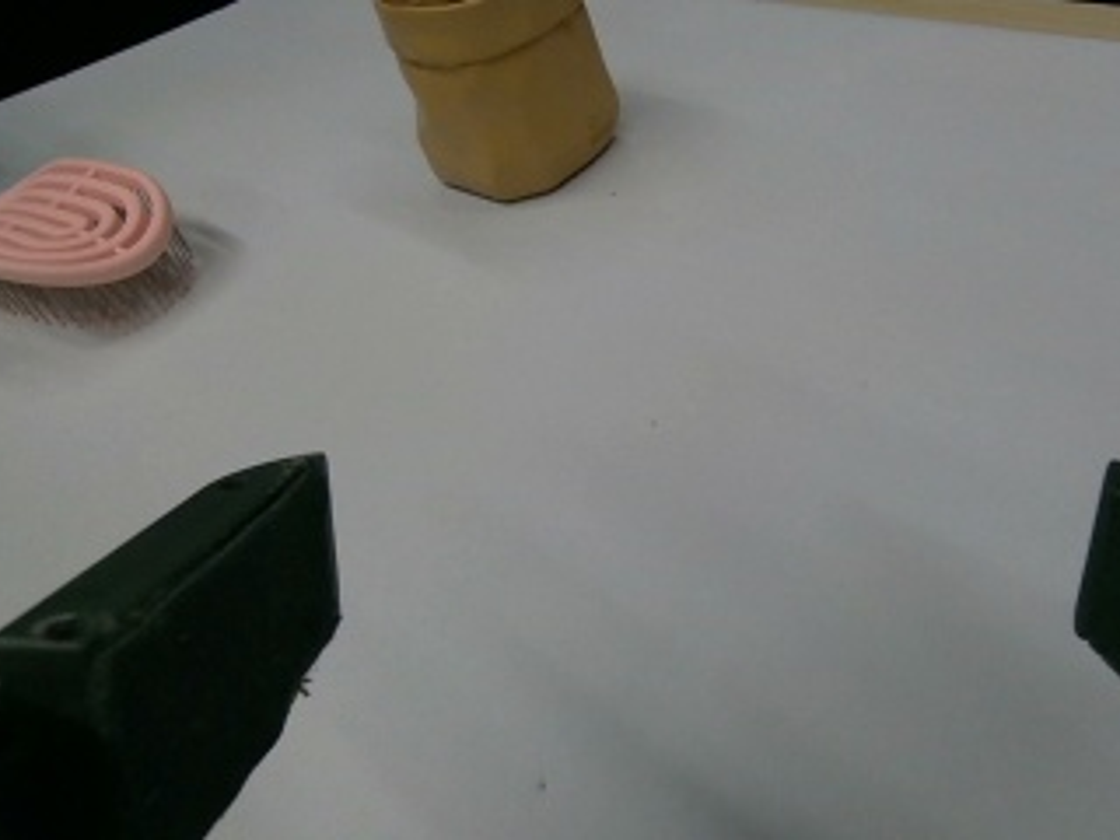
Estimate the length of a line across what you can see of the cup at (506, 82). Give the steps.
True size ≈ 7.6 cm
Edge pixels: (417, 112), (599, 51)
Apparent size = √((599 - 417)² + (112 - 51)²) = 192 px
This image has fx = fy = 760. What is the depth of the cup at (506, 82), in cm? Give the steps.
Distance = focal length · true size / apparent size = 760 · 7.6 / 192 = 30.1 cm
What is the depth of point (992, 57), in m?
0.338
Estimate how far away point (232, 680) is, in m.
0.068
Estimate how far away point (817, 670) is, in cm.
16.2
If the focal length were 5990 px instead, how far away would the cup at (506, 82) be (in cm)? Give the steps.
Distance = focal length · true size / apparent size = 5990 · 7.6 / 192 = 237.1 cm
